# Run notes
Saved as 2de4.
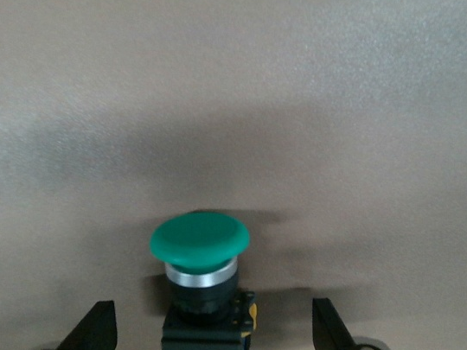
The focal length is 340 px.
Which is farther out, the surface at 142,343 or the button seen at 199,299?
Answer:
the surface at 142,343
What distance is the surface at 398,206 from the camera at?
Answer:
140 mm
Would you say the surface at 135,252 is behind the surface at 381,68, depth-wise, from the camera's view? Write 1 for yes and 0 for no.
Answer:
1
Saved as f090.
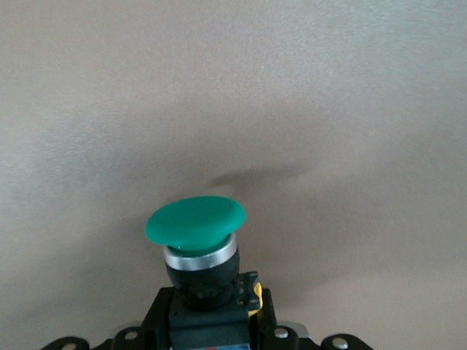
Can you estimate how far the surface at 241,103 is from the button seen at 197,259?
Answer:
75 mm
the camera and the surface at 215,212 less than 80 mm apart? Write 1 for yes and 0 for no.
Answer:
0
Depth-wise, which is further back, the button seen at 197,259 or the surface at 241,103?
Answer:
the surface at 241,103
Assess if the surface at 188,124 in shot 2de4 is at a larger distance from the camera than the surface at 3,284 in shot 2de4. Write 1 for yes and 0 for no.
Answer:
0
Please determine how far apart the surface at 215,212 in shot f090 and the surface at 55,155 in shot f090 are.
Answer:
92 mm
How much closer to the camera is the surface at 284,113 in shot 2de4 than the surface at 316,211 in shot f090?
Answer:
32 mm
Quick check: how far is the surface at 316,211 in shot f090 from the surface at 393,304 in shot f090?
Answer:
70 mm
